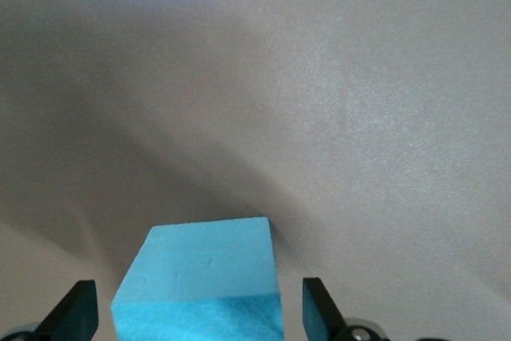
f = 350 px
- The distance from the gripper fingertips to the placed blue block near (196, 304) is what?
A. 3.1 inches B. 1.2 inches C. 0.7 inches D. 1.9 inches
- D
